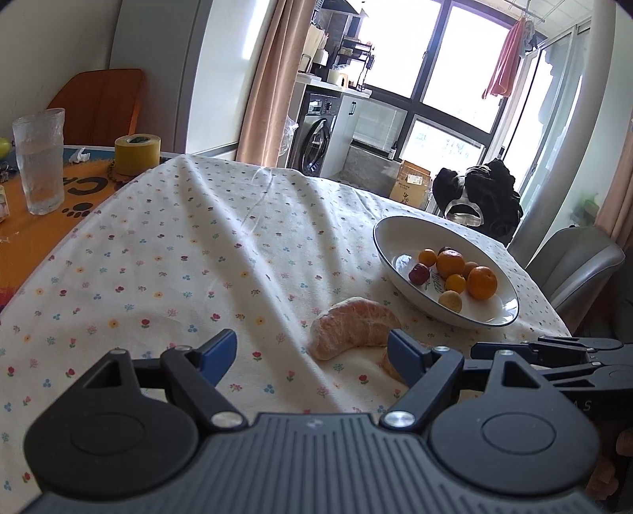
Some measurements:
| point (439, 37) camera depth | 76.1 in |
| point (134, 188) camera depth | 12.8 in |
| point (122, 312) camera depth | 7.6 in |
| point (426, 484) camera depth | 1.5 in |
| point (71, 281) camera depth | 7.6 in |
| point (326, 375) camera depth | 8.1 in |
